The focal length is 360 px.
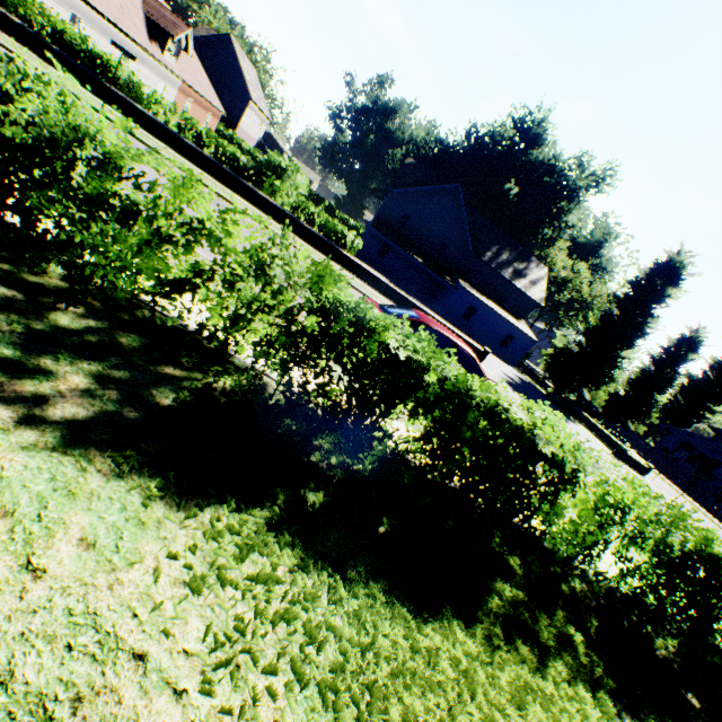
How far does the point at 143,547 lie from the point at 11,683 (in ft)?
2.60

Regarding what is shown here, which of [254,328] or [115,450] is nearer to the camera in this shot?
[115,450]

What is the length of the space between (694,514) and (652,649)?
93.0 ft

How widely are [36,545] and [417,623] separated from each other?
280 centimetres

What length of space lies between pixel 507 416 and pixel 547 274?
155 feet

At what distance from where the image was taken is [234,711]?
191 cm

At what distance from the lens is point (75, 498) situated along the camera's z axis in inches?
91.4

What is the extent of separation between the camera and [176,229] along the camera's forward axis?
4.22m

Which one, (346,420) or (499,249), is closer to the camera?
(346,420)

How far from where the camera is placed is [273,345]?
4.26 m

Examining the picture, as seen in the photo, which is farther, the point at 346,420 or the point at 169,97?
the point at 169,97

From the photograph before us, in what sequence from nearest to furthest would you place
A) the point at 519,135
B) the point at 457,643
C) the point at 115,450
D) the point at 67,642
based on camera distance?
the point at 67,642 → the point at 115,450 → the point at 457,643 → the point at 519,135

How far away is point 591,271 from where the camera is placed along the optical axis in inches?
2618

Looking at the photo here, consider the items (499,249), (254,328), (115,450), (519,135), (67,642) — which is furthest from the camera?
(519,135)

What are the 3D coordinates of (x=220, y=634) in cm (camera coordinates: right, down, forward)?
(-85, 166, 219)

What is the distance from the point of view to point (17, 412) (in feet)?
8.38

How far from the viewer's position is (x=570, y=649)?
13.4 ft

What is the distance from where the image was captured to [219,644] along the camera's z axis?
6.88ft

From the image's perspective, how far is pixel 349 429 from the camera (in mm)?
4094

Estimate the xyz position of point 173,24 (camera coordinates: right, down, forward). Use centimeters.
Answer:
(-1476, -2647, 2838)

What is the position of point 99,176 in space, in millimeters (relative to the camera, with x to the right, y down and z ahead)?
(-2621, -1851, 3623)

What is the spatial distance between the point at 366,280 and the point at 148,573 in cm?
1848

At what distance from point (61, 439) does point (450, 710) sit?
135 inches
